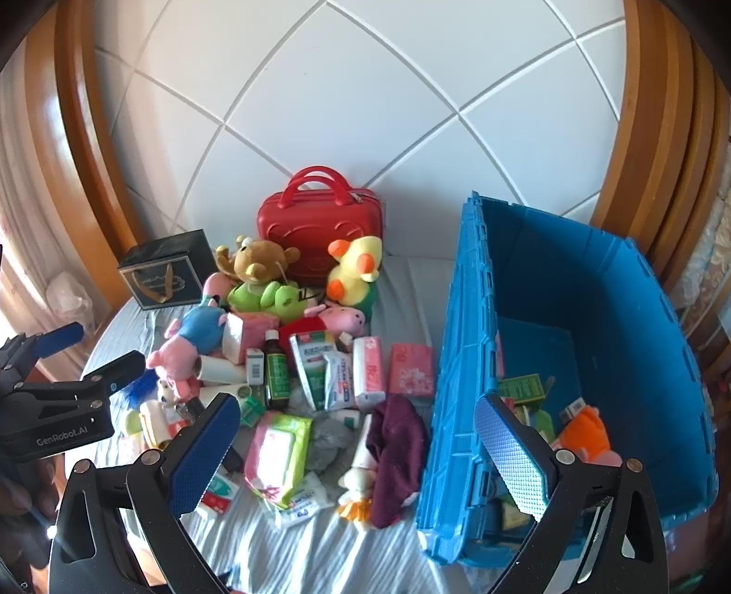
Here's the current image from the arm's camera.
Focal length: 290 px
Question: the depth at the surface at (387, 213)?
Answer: 70 cm.

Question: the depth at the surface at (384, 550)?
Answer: 33 cm.

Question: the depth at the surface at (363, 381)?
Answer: 46 cm.

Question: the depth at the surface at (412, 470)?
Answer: 34 cm.

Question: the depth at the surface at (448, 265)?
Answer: 77 cm.

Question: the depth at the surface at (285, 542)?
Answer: 33 cm.

